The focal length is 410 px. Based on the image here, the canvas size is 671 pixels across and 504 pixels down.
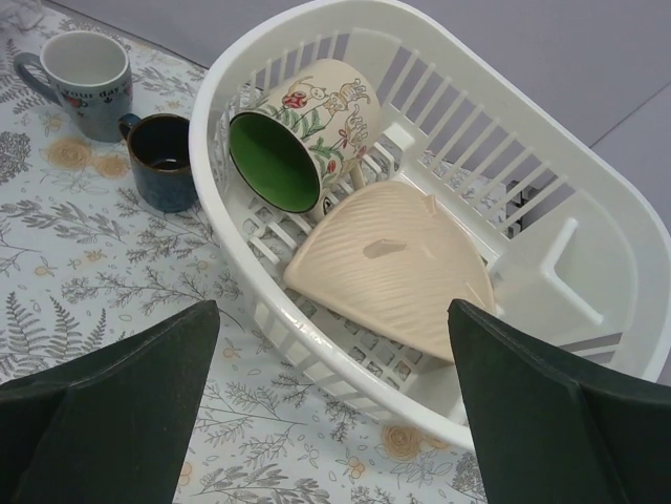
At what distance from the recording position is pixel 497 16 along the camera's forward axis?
413mm

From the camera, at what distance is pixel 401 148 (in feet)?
1.561

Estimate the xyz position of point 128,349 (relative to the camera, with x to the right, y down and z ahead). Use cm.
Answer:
(-4.8, 2.2, 9.6)

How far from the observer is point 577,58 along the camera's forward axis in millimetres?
428

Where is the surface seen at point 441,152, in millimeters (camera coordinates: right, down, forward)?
(123, -121, 479)

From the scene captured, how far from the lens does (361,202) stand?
15.53 inches

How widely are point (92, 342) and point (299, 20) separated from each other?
0.327 m

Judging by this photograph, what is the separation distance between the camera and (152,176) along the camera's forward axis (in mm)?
350

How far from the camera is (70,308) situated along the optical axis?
350 mm

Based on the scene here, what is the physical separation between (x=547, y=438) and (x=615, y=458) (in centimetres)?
2.0

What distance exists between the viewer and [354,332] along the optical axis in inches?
16.23

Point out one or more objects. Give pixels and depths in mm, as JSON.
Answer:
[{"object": "white basket", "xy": [587, 168], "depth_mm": 391}]

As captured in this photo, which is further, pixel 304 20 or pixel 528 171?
pixel 528 171

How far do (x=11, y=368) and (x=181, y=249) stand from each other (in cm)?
16.3

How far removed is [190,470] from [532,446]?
0.313 metres

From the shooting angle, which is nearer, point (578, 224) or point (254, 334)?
point (254, 334)

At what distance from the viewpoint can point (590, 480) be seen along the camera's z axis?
0.223 feet
